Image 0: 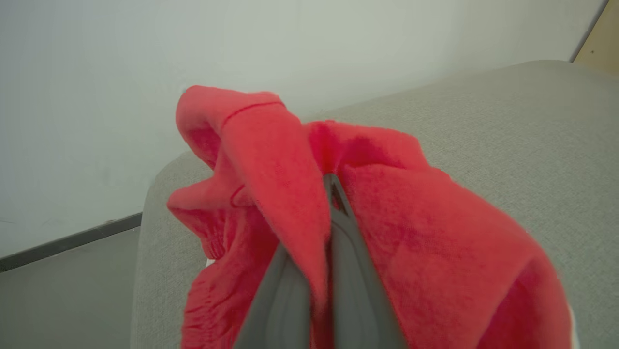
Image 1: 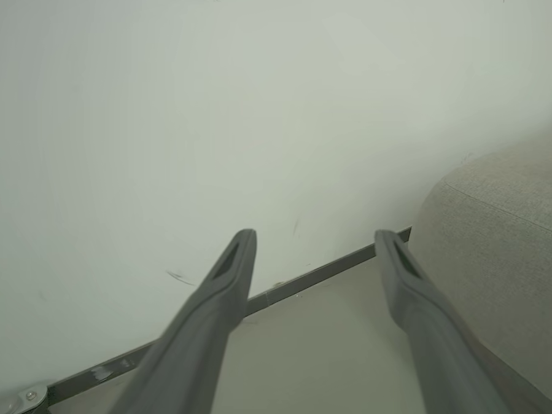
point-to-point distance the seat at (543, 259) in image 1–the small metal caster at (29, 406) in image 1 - 88 centimeters
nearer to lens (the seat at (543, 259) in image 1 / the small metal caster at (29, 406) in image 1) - the seat
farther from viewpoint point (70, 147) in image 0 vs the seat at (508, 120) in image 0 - point (70, 147) in image 0
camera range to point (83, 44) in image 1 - 44 centimeters
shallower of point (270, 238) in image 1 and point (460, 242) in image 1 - point (460, 242) in image 1
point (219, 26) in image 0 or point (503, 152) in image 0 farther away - point (219, 26) in image 0
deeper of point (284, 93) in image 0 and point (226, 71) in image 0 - point (284, 93) in image 0
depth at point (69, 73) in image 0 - 42 centimeters
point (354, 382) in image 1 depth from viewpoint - 55 centimeters
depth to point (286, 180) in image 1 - 64 centimeters
